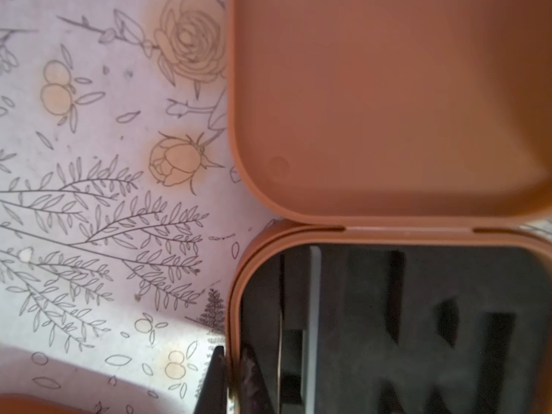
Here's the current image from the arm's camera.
What's the depth to pixel (127, 78) in centimeters? -> around 8cm
In this picture, how far from the camera is pixel (375, 358) in centimeters? -> around 11cm
Say the depth of pixel (194, 340). Measure in centimeters. -> around 10cm
Estimate, in the real 3D scene, the distance from pixel (99, 110) to pixel (194, 340). Measure in centimeters. -> around 9cm
How far does pixel (99, 110) lie from the point of view of this shot in centimeters? -> around 7cm
